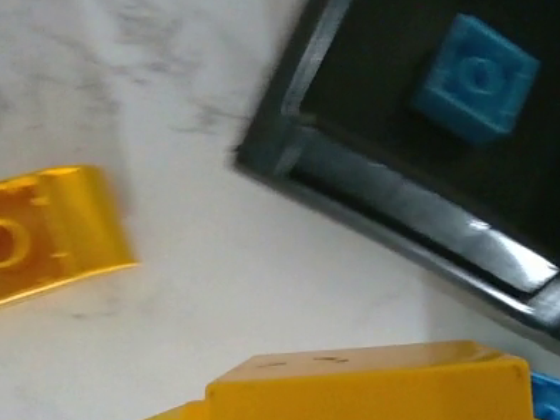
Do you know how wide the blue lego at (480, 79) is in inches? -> Probably around 1.4 inches.
